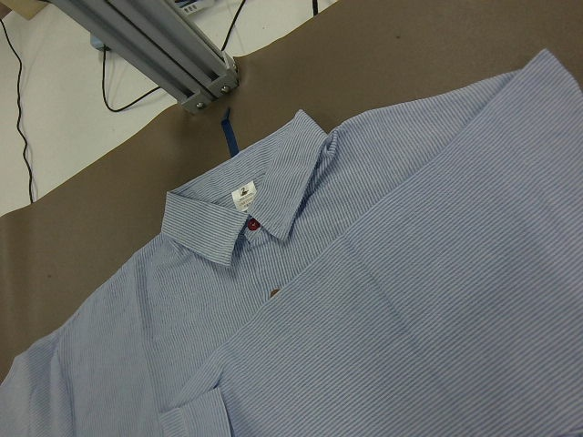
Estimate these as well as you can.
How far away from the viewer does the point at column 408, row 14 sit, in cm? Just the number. 38.0
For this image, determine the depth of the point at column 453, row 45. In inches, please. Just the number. 13.8
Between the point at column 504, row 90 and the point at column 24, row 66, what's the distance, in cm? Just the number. 97.9
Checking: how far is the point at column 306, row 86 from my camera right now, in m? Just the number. 0.407
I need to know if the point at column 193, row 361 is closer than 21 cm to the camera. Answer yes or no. No.
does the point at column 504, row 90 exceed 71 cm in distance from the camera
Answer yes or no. No.
